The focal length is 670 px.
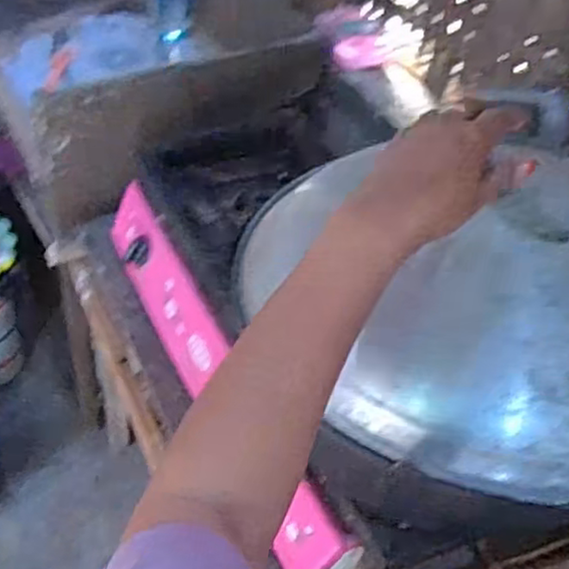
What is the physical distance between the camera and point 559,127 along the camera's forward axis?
0.844 meters

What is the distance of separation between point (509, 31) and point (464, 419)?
3.009 ft

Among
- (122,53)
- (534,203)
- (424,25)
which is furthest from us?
(122,53)

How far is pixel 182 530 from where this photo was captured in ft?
0.953

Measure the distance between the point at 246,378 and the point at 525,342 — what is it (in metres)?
0.265

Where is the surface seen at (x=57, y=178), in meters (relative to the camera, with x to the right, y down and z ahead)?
(-0.413, -0.182, 1.205)

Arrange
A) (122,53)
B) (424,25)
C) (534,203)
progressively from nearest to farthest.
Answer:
(534,203), (424,25), (122,53)

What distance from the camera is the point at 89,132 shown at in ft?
3.986

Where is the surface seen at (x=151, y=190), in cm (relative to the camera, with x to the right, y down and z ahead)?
(-22.9, -14.7, 114.0)

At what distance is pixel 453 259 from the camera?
59.0 cm

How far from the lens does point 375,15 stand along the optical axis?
5.007 ft

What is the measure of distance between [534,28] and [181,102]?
1.841ft

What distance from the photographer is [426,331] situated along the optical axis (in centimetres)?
55.2

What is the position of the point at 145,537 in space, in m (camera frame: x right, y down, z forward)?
(-0.065, 0.119, 0.292)

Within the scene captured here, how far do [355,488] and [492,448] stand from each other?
0.212 m

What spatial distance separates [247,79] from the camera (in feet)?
4.530

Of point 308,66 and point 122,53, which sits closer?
point 308,66

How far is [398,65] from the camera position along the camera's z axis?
145.8 centimetres

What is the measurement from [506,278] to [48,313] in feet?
5.266

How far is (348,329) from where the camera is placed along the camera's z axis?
0.406 metres

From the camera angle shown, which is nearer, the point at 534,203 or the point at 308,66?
the point at 534,203

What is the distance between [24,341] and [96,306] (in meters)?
0.843
